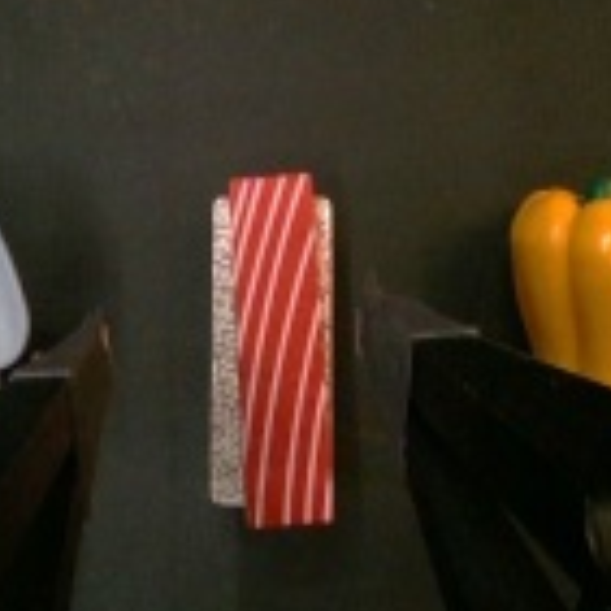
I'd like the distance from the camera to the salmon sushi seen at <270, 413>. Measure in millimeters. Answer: 184 millimeters
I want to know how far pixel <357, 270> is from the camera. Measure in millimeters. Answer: 213 millimeters
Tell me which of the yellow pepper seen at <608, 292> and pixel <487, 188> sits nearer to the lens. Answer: the yellow pepper seen at <608, 292>
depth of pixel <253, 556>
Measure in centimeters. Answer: 21.1 centimeters
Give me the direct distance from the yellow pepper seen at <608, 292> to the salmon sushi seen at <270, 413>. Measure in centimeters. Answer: 8.9 centimeters
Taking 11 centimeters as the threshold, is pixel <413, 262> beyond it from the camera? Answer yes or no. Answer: yes
